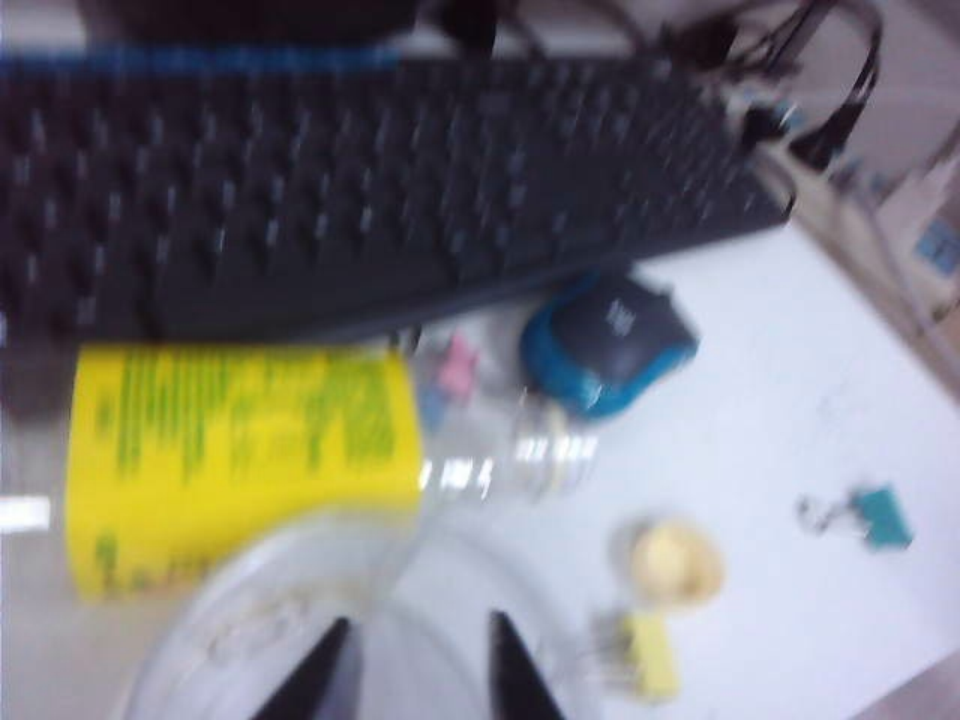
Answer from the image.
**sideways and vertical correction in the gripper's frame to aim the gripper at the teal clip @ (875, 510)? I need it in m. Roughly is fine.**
0.18 metres to the right, 0.12 metres down.

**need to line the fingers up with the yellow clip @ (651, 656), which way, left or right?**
Right.

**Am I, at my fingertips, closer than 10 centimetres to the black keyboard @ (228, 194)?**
No.

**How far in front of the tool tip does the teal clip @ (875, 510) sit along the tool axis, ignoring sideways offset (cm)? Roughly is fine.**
Roughly 17 centimetres.

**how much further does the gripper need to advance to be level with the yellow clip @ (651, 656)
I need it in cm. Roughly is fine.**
Roughly 9 centimetres.

